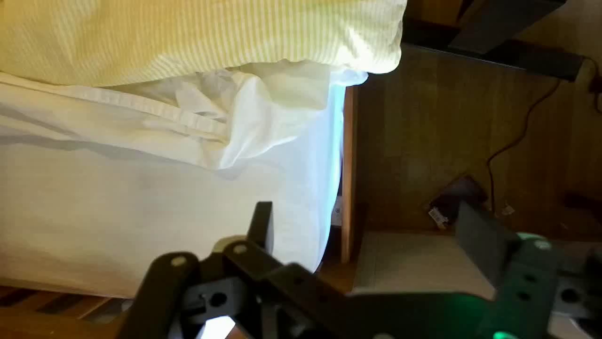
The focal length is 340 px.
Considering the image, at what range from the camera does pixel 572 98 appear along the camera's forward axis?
107.3cm

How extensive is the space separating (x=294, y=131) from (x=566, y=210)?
3.629ft

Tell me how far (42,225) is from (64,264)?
0.074 meters

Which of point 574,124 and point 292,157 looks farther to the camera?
point 574,124

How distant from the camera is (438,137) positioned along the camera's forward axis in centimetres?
119.6

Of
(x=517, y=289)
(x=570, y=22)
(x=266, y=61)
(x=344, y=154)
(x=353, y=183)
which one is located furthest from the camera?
(x=570, y=22)

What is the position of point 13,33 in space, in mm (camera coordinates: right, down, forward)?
(-421, -201, 501)

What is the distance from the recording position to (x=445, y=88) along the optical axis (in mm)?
1163

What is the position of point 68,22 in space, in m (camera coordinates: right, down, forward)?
(-0.336, -0.215, 0.495)

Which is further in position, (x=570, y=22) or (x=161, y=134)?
(x=570, y=22)

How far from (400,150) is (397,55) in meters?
0.754

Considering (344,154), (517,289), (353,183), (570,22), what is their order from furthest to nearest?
(570,22) > (353,183) > (344,154) > (517,289)

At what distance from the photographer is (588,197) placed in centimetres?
109.9

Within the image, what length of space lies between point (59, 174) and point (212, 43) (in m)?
0.336

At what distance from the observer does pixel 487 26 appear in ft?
2.333

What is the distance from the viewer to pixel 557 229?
114.7 cm

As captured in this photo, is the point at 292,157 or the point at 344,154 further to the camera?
the point at 344,154

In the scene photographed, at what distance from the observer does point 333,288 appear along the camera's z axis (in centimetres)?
8.9

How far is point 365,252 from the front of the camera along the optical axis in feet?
3.662

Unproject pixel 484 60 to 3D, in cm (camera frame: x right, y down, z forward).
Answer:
(53.3, -33.1, 101.8)

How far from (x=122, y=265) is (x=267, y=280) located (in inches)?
22.22

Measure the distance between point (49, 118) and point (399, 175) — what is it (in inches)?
40.95

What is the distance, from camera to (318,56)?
47.1 centimetres
